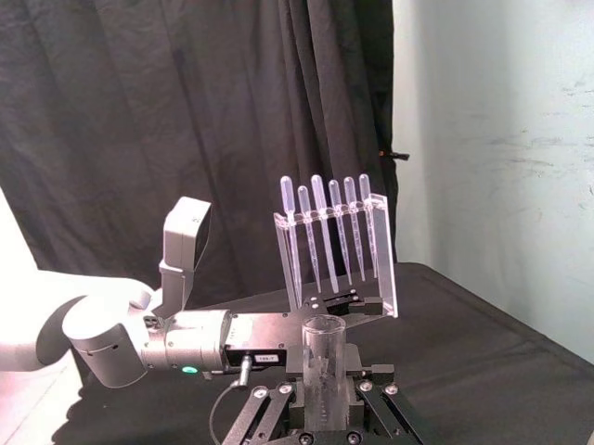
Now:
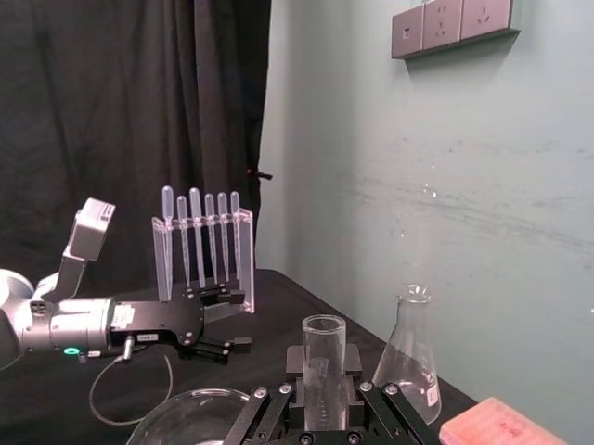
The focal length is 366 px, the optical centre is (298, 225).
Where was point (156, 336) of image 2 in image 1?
[276, 357]
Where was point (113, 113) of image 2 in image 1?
[241, 114]
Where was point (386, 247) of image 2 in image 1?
[574, 227]
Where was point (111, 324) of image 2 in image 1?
[226, 341]
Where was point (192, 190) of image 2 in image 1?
[313, 178]
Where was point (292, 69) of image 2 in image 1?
[423, 26]
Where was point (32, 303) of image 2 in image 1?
[145, 318]
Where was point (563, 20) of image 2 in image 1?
out of view
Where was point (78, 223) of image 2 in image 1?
[165, 230]
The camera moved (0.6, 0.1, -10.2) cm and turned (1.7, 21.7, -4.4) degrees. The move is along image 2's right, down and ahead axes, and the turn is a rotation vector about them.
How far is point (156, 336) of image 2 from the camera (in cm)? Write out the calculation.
Match in image 1: (276, 357)
Lens distortion: small
Corrected for the turn = (276, 357) rotated by (-1.7, -21.7, 4.4) degrees = (113, 377)
Parallax in x = 113 - 156 = -43 px
Pixels from centre = 113 - 298 = -185 px
Depth = (focal length * move right - pixels from centre * move ahead) / parallax = (366 * 0.6 - (-185) * (-10.2)) / (-43) = (219.6 - 1887) / (-43) = -1667.4 / (-43) = 38.8 cm
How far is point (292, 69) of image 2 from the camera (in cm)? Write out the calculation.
Match in image 1: (423, 26)
Lens distortion: small
Corrected for the turn = (423, 26) rotated by (-1.7, -21.7, 4.4) degrees = (292, 55)
Parallax in y = 55 - 69 = -14 px
Pixels from centre = 55 - 225 = -170 px
Depth = (focal length * move down - pixels from centre * move ahead) / parallax = (366 * 0.1 - (-170) * (-10.2)) / (-14) = (36.6 - 1734) / (-14) = -1697.4 / (-14) = 121.2 cm
